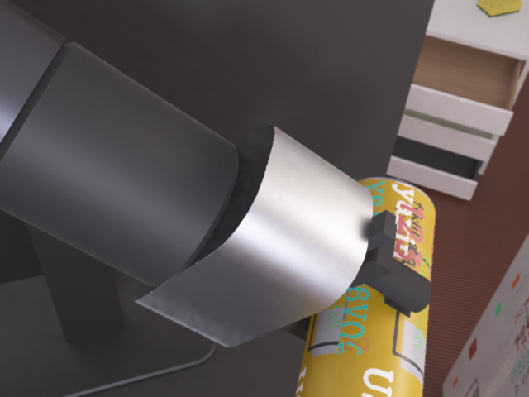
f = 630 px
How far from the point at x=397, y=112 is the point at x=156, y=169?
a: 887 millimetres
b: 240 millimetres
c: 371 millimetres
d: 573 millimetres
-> c
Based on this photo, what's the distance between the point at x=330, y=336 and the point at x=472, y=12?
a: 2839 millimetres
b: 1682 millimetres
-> b
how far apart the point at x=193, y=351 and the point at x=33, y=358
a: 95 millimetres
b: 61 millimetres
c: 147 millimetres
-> c
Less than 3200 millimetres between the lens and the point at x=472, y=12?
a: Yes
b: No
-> a
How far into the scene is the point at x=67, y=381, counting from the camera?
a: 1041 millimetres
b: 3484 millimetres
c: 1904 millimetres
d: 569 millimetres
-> d
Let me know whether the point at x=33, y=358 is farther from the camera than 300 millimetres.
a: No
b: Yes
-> b
